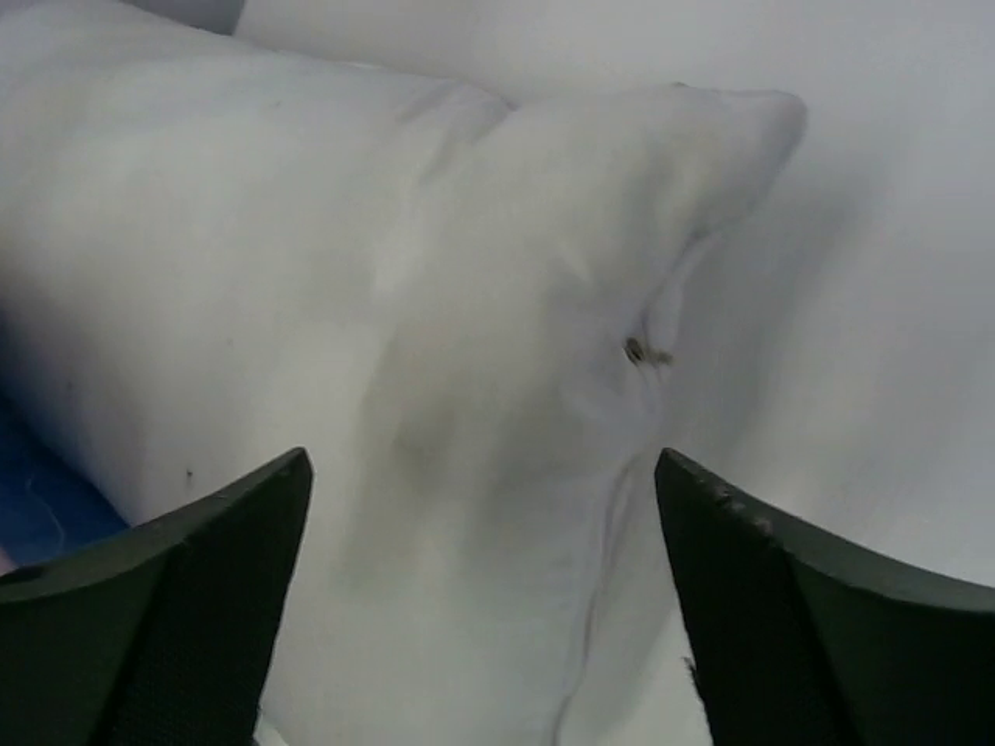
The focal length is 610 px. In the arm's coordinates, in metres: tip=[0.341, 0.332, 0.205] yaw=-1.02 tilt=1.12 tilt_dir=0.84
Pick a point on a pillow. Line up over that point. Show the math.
Pillow: pixel (471, 341)
Spot straight below the gripper: (672, 471)
Gap right in the image ≈ -0.012 m
Gap up in the image ≈ 0.033 m
Image right, in the arm's axes = (cos(yaw), sin(yaw)) = (cos(-1.02), sin(-1.02)) = (0.523, -0.852)
Image up, in the arm's axes = (-sin(yaw), cos(yaw)) = (0.852, 0.523)
Move = gap right × image right + gap up × image up = -0.012 × (0.523, -0.852) + 0.033 × (0.852, 0.523) = (0.022, 0.027) m
Target = tip + move = (0.341, 0.332) + (0.022, 0.027) = (0.363, 0.359) m
Distance to move = √(0.022² + 0.027²) = 0.035 m
Lined up before the move (within 0.02 m)? 0.035 ≥ 0.02, so no
